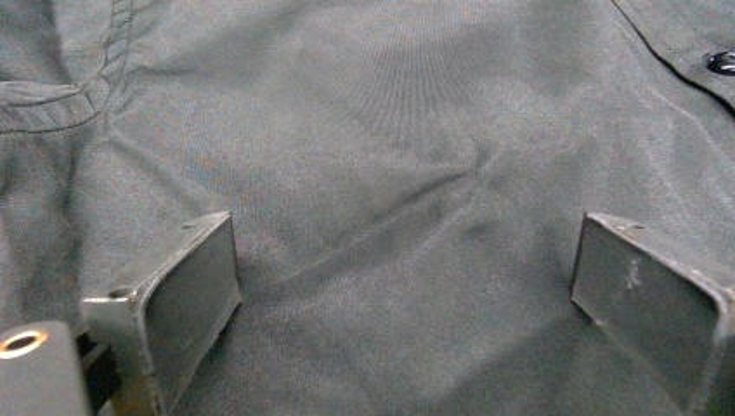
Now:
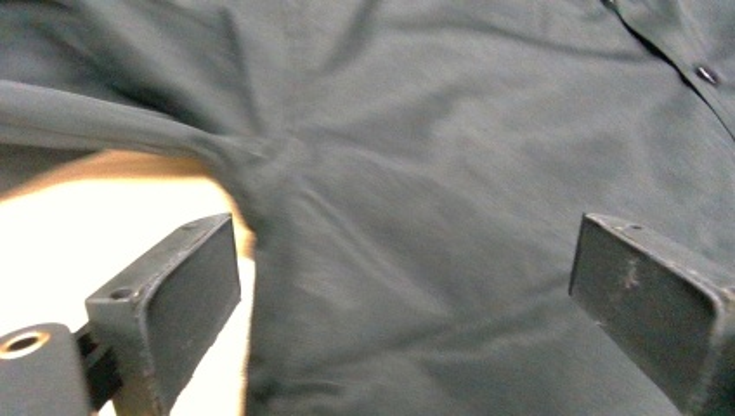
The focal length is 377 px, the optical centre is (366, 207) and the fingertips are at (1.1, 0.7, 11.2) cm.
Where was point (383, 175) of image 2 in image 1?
[209, 109]
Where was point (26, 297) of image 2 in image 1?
out of view
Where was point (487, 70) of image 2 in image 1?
out of view
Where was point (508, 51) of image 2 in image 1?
out of view
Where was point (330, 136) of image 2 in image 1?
[146, 74]
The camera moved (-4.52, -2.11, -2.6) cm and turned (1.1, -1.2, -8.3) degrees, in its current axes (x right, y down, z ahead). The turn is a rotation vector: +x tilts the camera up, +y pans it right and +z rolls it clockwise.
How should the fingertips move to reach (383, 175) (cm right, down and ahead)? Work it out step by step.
In image 1: (209, 109)
Lens distortion: small
Without the rotation = (209, 109) rotated by (-1.1, 1.2, 8.3) degrees = (234, 97)
Shift in x = 234 − 383 = -149 px
Pixels from centre = 234 − 366 = -132 px
Depth = (focal length × move right − pixels from centre × move ahead) ÷ shift = (377 × (-4.52) − (-132) × (-2.6)) ÷ (-149) = (-1704.04 − 343.2) ÷ (-149) = -2047.24 ÷ (-149) = 13.7 cm
Right of the camera = (x − centre x) × depth ÷ focal length = (383 − 366) × 13.7 ÷ 377 = 0.6 cm
Down from the camera = (y − centre y) × depth ÷ focal length = (175 − 207) × 13.7 ÷ 377 = -1.2 cm
Offset = (right, down, depth) − fingertips = (0.6, -1.2, 13.7) − (1.1, 0.7, 11.2) = (-0.5, -1.9, 2.5) cm
If I closed now, would that point be between the fingertips? no
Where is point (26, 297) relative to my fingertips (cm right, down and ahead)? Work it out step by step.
In image 1: out of view, so can't triangulate
Depth ≈ 12.1 cm
Right of the camera = (x − centre x) × depth ÷ focal length = (26 − 366) × 12.1 ÷ 377 = -10.9 cm
Down from the camera = (y − centre y) × depth ÷ focal length = (297 − 207) × 12.1 ÷ 377 = 2.9 cm
Offset = (right, down, depth) − fingertips = (-10.9, 2.9, 12.1) − (1.1, 0.7, 11.2) = (-12.0, 2.2, 0.9) cm
If I closed now, would that point be between the fingertips? no
